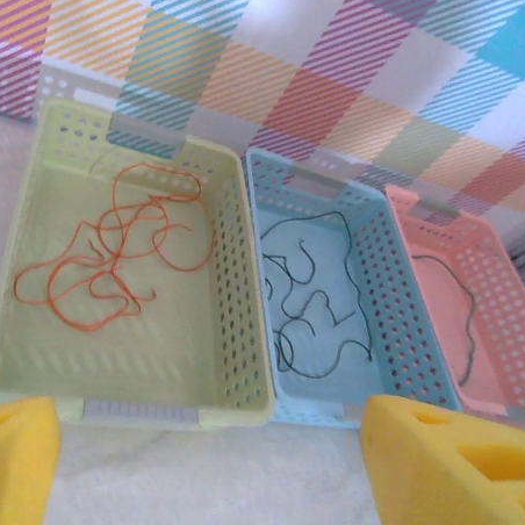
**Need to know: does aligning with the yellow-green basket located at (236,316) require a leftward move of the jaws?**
no

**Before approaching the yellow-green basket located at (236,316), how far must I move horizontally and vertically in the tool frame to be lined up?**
Move 1.1 in right and 6.7 in down.

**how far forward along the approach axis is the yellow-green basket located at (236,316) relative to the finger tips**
It's 11.2 in.

